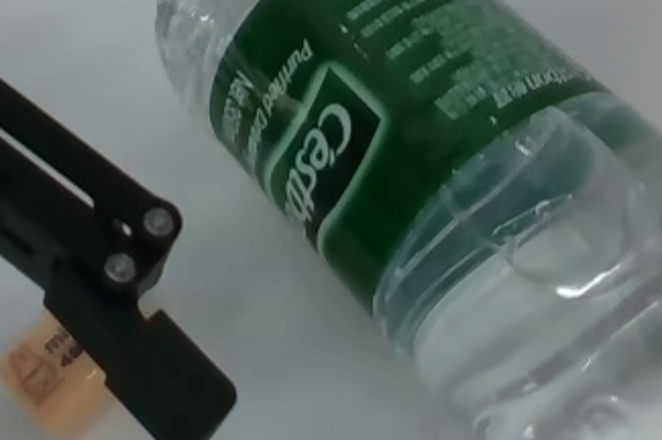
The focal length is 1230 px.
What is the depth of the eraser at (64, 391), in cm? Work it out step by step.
True size: about 2.4 cm
Opposite edges: (16, 340), (92, 422)
Size in the image = sqrt((92 - 16)^2 + (422 - 340)^2) = 112 px
Depth = focal length * true size / size in the image = 1230 * 2.4 / 112 = 26.4 cm
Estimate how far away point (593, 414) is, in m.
0.189
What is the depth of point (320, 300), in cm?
26.2
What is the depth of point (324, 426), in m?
0.248
